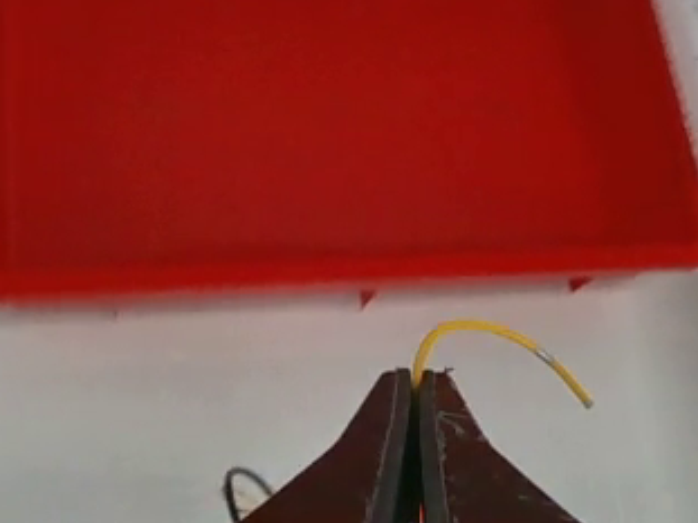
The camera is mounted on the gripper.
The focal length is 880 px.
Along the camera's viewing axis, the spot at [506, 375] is 55.2 centimetres out.
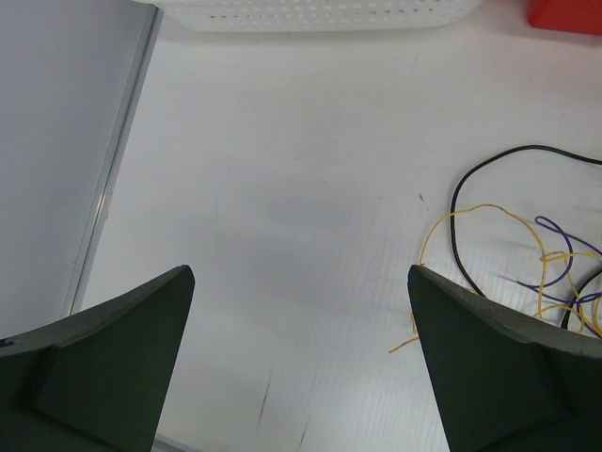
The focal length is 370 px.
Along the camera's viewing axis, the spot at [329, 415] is 31.8 centimetres out.
